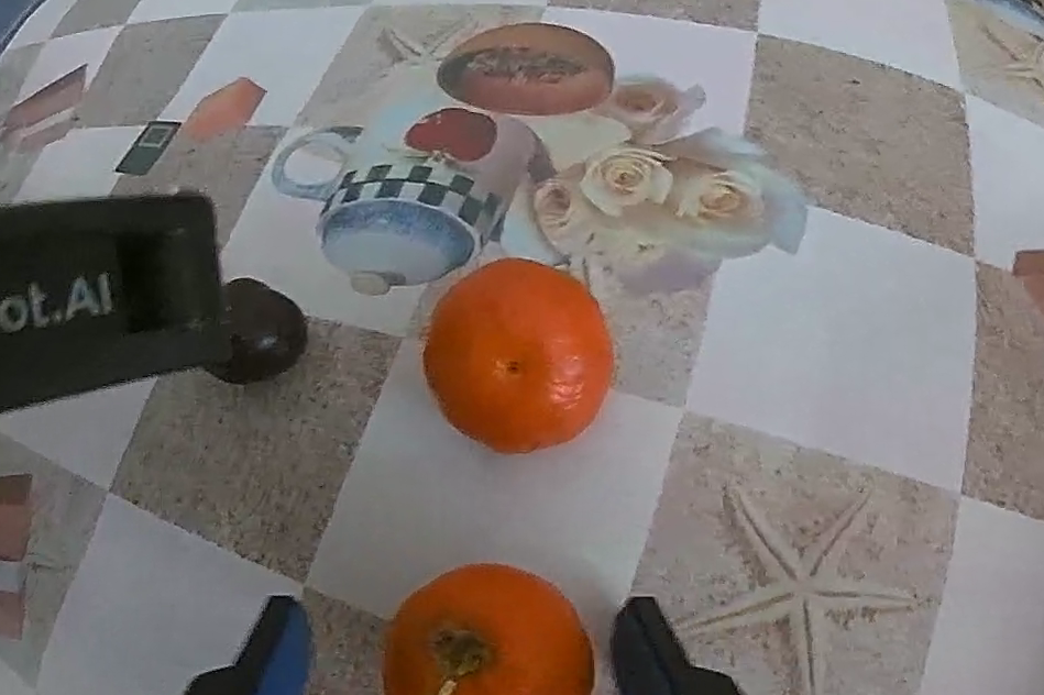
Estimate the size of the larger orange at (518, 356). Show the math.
Real span ~ 3.6 cm
Opposite edges: (479, 268), (557, 443)
Span in the image = sqrt((557 - 479)**2 + (443 - 268)**2) = 192 px
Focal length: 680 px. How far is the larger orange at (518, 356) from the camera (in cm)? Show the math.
Distance from the camera = focal length * real span / span in the image = 680 * 3.6 / 192 = 12.8 cm
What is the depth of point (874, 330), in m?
0.13
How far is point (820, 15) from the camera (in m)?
0.16
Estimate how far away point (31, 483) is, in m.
0.18
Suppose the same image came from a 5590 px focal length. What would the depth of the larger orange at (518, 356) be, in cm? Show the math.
Distance from the camera = focal length * real span / span in the image = 5590 * 3.6 / 192 = 104.8 cm
